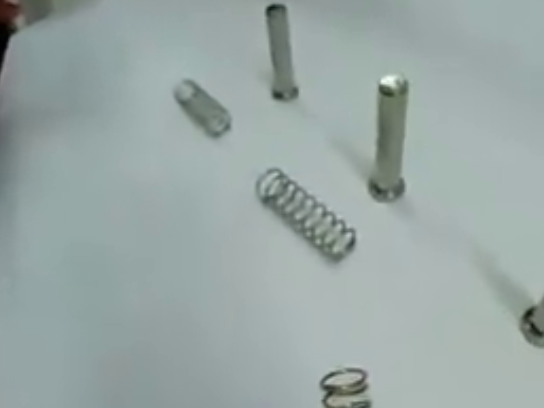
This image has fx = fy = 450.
1. Order point 511,356 and point 189,233 by distance to the camera: which is closest?
Point 511,356
2. distance camera point 382,343
Report lengths in m.
0.15 m
3. Point 475,402 is how far from the camera? Report lengths in m.
0.13 m
4. Along the viewing direction, how far away is point 204,91? Report lengths in m.
0.27 m
